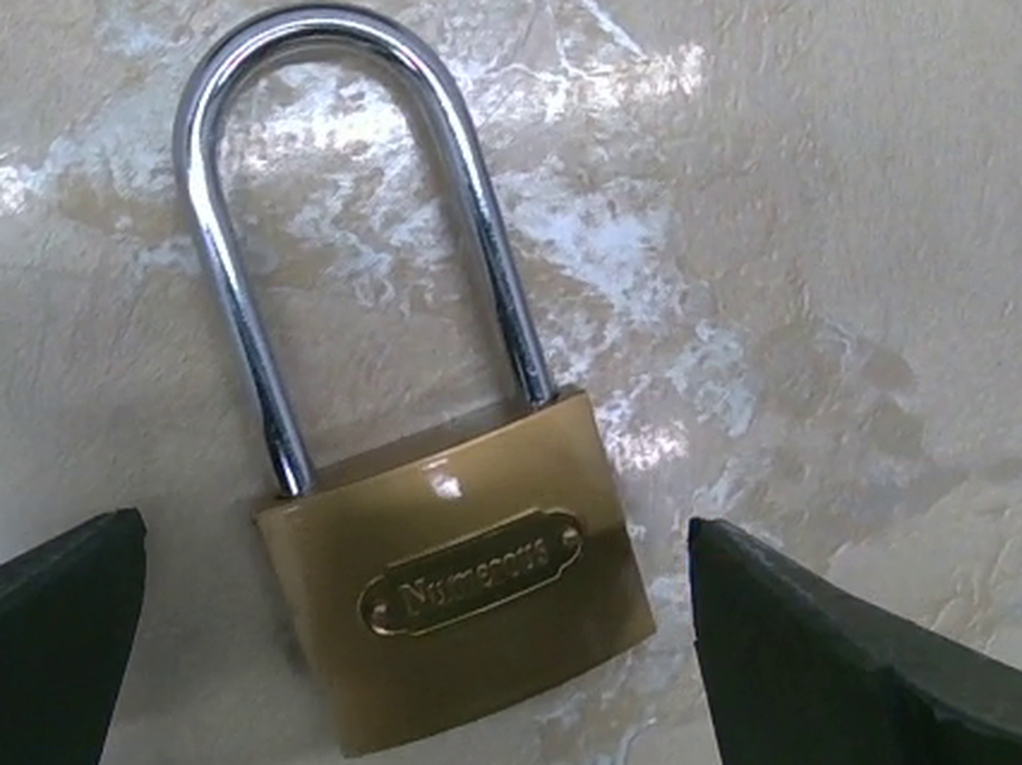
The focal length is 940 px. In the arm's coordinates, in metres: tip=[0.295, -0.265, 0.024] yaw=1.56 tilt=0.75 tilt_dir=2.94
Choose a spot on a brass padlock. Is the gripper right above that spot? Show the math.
Brass padlock: pixel (457, 562)
Going straight down, the gripper lands at: (412, 543)
Error right in the image ≈ 0.006 m
Error up in the image ≈ -0.002 m
Image right, in the arm's axes = (cos(yaw), sin(yaw)) = (cos(1.56), sin(1.56)) = (0.011, 1.000)
Image up, in the arm's axes = (-sin(yaw), cos(yaw)) = (-1.000, 0.011)
Move = error right × image right + error up × image up = 0.006 × (0.011, 1.000) + (-0.002) × (-1.000, 0.011) = (0.002, 0.006) m
New position = tip + move = (0.295, -0.265) + (0.002, 0.006) = (0.297, -0.259) m
Distance to move = √(0.002² + 0.006²) = 0.006 m
Lined up (within 0.02 m)? 0.006 < 0.02, so yes
